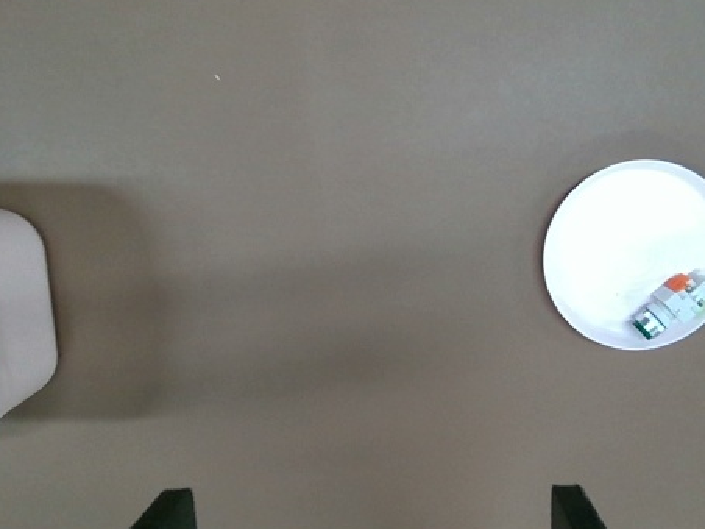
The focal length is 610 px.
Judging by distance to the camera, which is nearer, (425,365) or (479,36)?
(479,36)

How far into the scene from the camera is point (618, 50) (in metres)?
0.54

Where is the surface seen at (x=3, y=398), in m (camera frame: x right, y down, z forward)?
(-0.310, 0.120, 0.567)

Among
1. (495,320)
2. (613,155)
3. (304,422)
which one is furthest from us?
(304,422)

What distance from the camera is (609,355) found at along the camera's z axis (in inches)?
23.18

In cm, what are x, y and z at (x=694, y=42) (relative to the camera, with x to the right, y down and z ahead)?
(31.6, -20.5, 53.0)

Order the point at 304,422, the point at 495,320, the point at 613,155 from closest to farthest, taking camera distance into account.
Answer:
the point at 613,155 → the point at 495,320 → the point at 304,422

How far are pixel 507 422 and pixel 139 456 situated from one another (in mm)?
405

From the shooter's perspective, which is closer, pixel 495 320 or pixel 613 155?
pixel 613 155

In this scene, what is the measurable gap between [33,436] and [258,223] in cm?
35.6

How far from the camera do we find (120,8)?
0.61 meters

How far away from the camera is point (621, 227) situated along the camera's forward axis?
56.3 cm

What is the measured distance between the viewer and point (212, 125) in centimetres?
61.2

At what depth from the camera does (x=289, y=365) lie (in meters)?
0.64

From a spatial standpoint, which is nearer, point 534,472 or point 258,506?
point 534,472

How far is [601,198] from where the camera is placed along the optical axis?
560 millimetres

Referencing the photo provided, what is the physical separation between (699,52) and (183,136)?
0.50 metres

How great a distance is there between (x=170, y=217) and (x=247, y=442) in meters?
0.25

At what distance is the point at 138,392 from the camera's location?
67.3 cm

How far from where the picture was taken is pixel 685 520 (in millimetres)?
604

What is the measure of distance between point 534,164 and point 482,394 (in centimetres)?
23.9

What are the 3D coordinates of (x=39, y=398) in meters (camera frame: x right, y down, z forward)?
(-0.340, 0.147, 0.690)

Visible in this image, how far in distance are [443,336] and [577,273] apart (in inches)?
5.82
